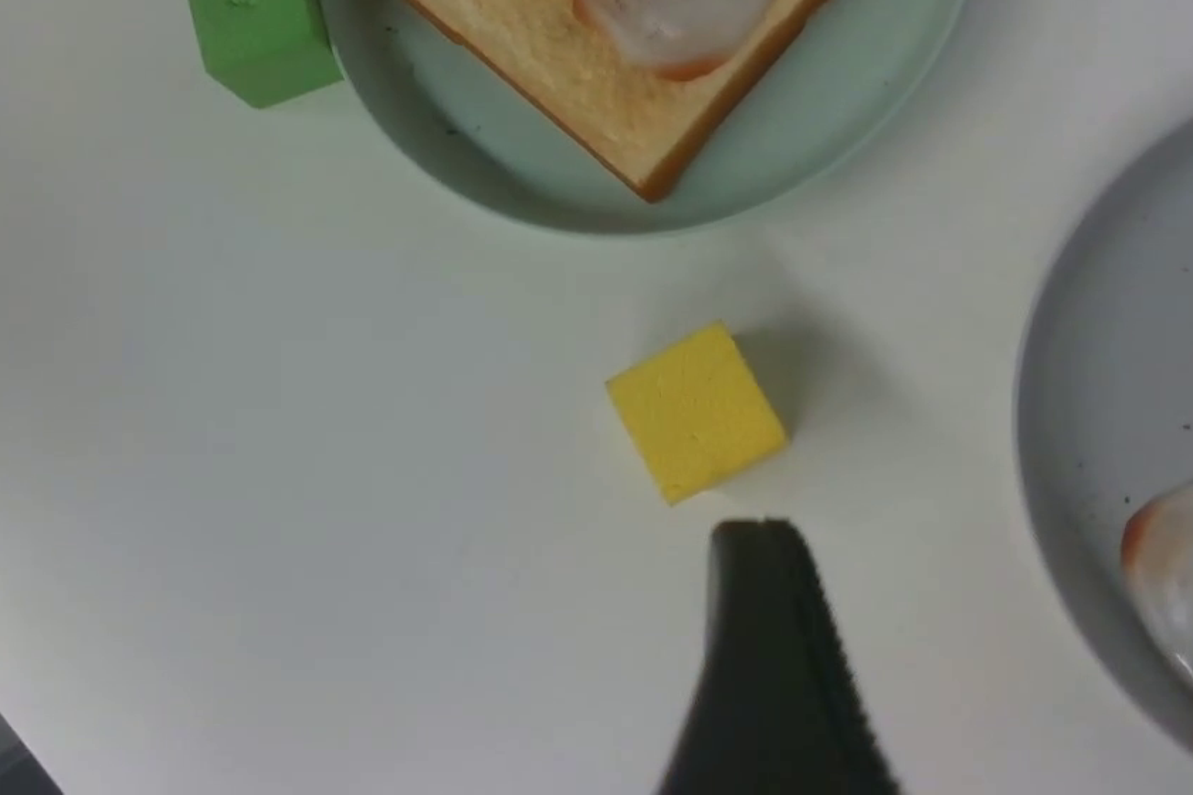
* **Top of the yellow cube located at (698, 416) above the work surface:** 4 cm
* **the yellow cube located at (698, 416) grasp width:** 3 cm
